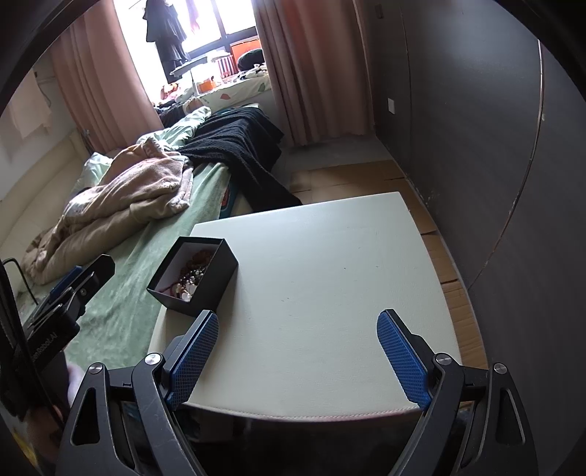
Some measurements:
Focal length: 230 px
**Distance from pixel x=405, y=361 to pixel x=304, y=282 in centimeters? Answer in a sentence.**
Pixel x=304, y=282 and pixel x=405, y=361 sit about 23.9 centimeters from each other.

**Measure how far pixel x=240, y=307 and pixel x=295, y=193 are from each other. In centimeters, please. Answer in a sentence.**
Measured in 3D, the distance from pixel x=240, y=307 to pixel x=295, y=193 is 101.3 centimeters.

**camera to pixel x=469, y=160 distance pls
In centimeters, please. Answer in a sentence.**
Pixel x=469, y=160 is at a depth of 50.9 centimeters.

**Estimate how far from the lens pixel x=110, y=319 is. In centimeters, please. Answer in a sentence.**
Relative to the camera, pixel x=110, y=319 sits at a depth of 33.7 centimeters.

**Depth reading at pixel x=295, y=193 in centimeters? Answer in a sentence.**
The camera is separated from pixel x=295, y=193 by 123.1 centimeters.

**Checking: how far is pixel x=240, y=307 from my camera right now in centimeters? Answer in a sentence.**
The distance between the camera and pixel x=240, y=307 comes out to 30.7 centimeters.

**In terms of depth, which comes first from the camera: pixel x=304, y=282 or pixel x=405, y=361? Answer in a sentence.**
When pixel x=304, y=282 and pixel x=405, y=361 are compared by distance to the camera, the closer is pixel x=405, y=361.

